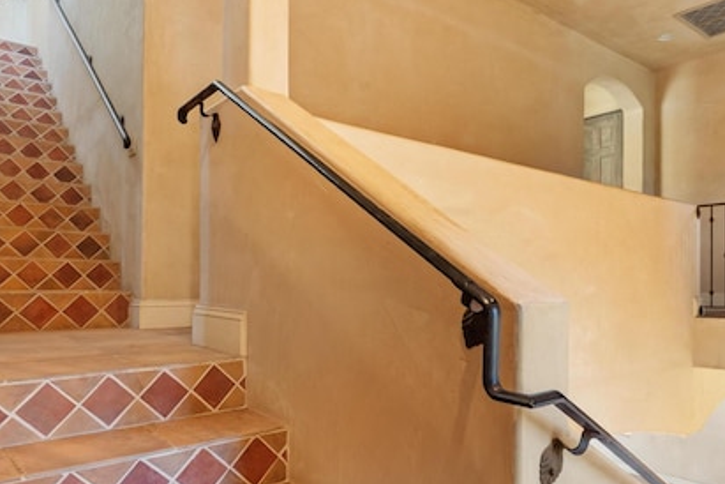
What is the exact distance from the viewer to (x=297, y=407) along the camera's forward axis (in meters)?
1.93

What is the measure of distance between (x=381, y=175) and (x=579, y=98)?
5.04 metres

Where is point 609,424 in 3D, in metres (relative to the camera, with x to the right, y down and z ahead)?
(1.59, 1.17, 3.75)

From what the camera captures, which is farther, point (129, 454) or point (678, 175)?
point (678, 175)

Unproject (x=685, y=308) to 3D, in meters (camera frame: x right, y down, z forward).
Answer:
(2.54, 0.52, 4.52)

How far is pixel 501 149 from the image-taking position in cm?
533

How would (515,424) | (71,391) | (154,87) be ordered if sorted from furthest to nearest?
(154,87)
(71,391)
(515,424)

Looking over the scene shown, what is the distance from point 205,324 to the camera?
2484 mm

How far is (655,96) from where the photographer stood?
6790 millimetres

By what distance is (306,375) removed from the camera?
190cm

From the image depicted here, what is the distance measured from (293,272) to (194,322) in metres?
0.82

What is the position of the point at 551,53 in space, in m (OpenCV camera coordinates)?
(1.89, -1.88, 5.78)

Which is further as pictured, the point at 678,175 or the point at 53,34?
the point at 678,175

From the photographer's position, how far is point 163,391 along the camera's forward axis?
6.73 ft

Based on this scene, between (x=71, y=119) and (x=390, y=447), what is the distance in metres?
4.22

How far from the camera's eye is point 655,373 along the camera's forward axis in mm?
4189

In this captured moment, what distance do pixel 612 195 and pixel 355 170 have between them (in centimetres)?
280

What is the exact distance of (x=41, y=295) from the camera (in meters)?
3.22

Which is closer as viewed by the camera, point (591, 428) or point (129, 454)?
point (591, 428)

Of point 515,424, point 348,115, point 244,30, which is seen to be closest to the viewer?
point 515,424

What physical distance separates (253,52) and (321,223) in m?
0.86

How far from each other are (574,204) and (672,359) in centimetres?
173

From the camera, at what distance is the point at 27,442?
179cm
